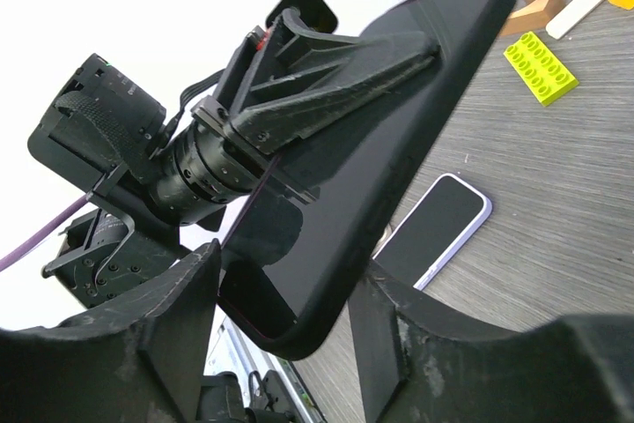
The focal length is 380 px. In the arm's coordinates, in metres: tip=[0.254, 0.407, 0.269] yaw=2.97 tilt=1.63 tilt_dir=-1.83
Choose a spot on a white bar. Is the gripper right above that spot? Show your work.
White bar: at (564, 18)
Where the gripper would land: (280, 255)
Error right in the picture ≈ 0.161 m
Error up in the picture ≈ 0.309 m
Picture right, in the arm's axes = (cos(yaw), sin(yaw)) = (cos(2.97), sin(2.97)) = (-0.985, 0.171)
Picture up, in the arm's axes = (-sin(yaw), cos(yaw)) = (-0.171, -0.985)
Move = error right × picture right + error up × picture up = 0.161 × (-0.985, 0.171) + 0.309 × (-0.171, -0.985) = (-0.211, -0.277) m
New position = tip + move = (0.254, 0.407) + (-0.211, -0.277) = (0.043, 0.130) m
Distance to move = √((-0.211)² + (-0.277)²) = 0.348 m
Lined up (within 0.02 m)? 0.348 ≥ 0.02, so no
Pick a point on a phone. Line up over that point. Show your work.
Phone: at (450, 211)
Where the gripper would land: (280, 255)
Error right in the picture ≈ -0.024 m (as if seen from straight overhead; perspective puts the point's pixel right of the landing spot)
Error up in the picture ≈ 0.186 m
Picture right, in the arm's axes = (cos(yaw), sin(yaw)) = (cos(2.97), sin(2.97)) = (-0.985, 0.171)
Picture up, in the arm's axes = (-sin(yaw), cos(yaw)) = (-0.171, -0.985)
Move = error right × picture right + error up × picture up = -0.024 × (-0.985, 0.171) + 0.186 × (-0.171, -0.985) = (-0.008, -0.187) m
New position = tip + move = (0.254, 0.407) + (-0.008, -0.187) = (0.246, 0.220) m
Distance to move = √((-0.008)² + (-0.187)²) = 0.187 m
Lined up to begin with (within 0.02 m)? 0.187 ≥ 0.02, so no
